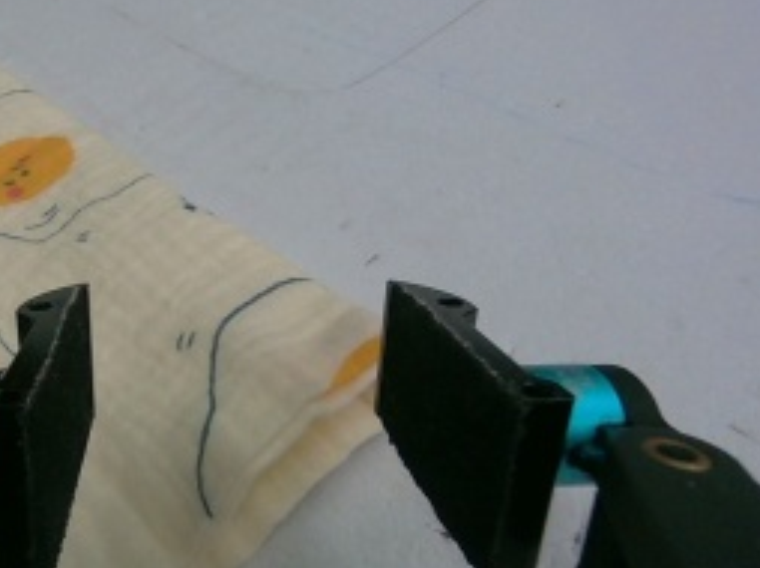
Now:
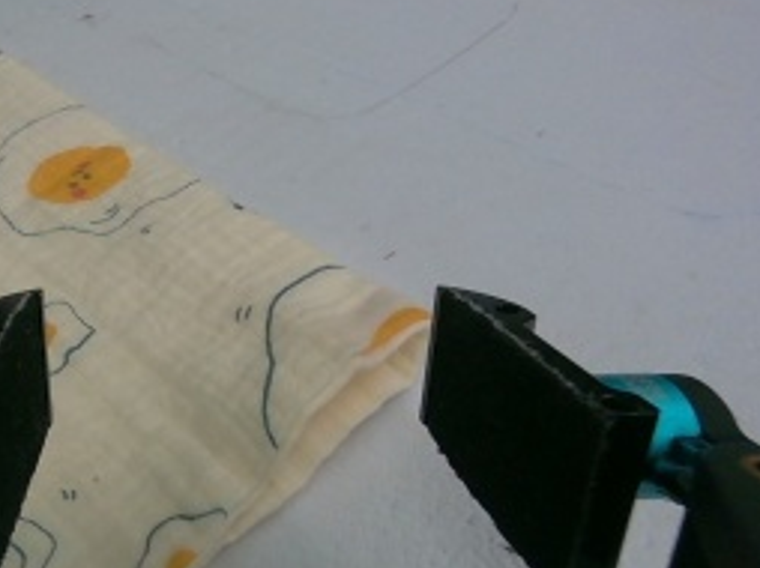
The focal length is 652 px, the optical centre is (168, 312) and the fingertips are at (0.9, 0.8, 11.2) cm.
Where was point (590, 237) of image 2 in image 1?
[617, 232]
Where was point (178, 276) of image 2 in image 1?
[116, 293]
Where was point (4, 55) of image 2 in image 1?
out of view
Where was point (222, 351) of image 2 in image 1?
[160, 388]
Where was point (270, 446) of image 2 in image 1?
[204, 515]
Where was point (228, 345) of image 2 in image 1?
[167, 380]
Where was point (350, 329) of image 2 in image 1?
[308, 363]
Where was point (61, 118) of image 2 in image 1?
[3, 104]
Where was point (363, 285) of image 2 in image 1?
[331, 304]
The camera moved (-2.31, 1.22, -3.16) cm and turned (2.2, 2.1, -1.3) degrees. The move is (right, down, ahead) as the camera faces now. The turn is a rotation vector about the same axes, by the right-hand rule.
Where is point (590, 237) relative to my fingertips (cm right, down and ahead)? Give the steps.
Match in image 1: (617, 232)
Lens distortion: small
Corrected for the turn = (617, 232) rotated by (-2.2, -2.1, 1.3) degrees = (582, 269)
Shift in y = 269 - 237 = 32 px
Pixels from centre = 269 - 312 = -43 px
Depth = (focal length · move down - pixels from centre · move ahead) / shift = (652 · 1.22 - (-43) · (-3.16)) / 32 = (795.44 - 135.88) / 32 = 659.56 / 32 = 20.6 cm
Right of the camera ≈ 13.5 cm
Down from the camera ≈ -2.4 cm
From the fingertips = (right, down, depth) - fingertips = (13.5, -2.4, 20.6) - (0.9, 0.8, 11.2) = (12.6, -3.2, 9.4) cm
Between the fingers? no
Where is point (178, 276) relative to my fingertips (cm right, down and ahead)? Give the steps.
Match in image 1: (116, 293)
Lens distortion: small
Corrected for the turn = (116, 293) rotated by (-2.2, -2.1, 1.3) degrees = (92, 317)
Shift in x = 92 - 178 = -86 px
Pixels from centre = 92 - 168 = -76 px
Depth = (focal length · move right - pixels from centre · move ahead) / shift = (652 · (-2.31) - (-76) · (-3.16)) / (-86) = (-1506.12 - 240.16) / (-86) = -1746.28 / (-86) = 20.3 cm
Right of the camera = (x - centre x) · depth / focal length = (178 - 168) · 20.3 / 652 = 0.3 cm
Down from the camera = (y - centre y) · depth / focal length = (276 - 312) · 20.3 / 652 = -1.1 cm
From the fingertips = (right, down, depth) - fingertips = (0.3, -1.1, 20.3) - (0.9, 0.8, 11.2) = (-0.6, -1.9, 9.1) cm
Between the fingers? no
